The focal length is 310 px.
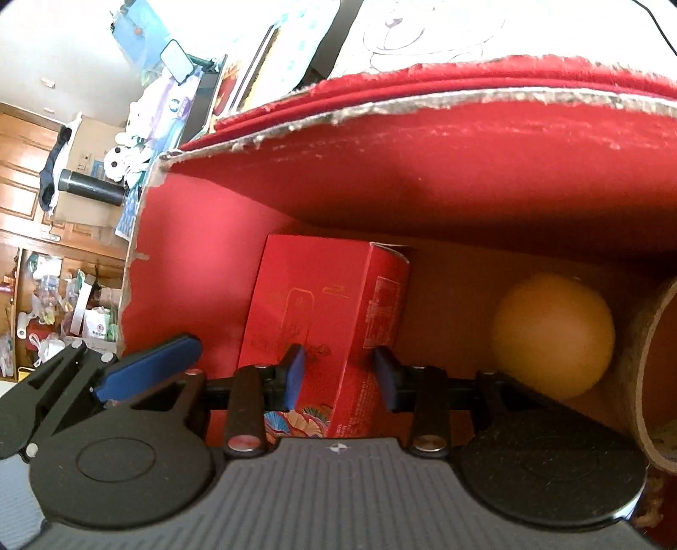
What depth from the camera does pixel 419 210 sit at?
135 mm

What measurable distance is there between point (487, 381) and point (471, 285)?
9.4 centimetres

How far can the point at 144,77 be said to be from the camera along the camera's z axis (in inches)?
22.28

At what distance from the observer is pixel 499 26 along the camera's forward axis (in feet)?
0.577

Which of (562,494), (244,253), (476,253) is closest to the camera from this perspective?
(562,494)

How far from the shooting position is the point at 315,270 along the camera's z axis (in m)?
0.172

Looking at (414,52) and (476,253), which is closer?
(476,253)

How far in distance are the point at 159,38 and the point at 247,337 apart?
2.177 feet

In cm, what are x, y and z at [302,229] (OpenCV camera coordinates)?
(-2.6, -3.2, 22.3)

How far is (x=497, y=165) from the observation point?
76 millimetres

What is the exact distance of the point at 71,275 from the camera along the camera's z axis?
1.706m

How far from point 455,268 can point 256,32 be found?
1.427 feet

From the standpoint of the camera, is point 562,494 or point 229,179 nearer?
point 562,494

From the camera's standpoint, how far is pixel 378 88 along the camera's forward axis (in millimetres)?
66

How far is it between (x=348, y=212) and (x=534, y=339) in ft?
0.363

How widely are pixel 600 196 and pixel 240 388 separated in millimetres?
119

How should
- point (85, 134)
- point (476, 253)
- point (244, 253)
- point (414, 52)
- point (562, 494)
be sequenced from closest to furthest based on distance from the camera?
point (562, 494)
point (476, 253)
point (244, 253)
point (414, 52)
point (85, 134)

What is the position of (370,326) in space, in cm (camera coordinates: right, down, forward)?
(1.6, 2.7, 16.1)

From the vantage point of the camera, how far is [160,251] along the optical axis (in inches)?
5.63

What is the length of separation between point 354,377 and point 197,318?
9.4cm

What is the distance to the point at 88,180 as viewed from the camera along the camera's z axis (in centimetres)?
61.7

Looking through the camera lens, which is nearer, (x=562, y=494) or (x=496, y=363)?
(x=562, y=494)

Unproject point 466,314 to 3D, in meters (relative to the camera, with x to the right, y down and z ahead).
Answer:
(0.070, 0.022, 0.164)
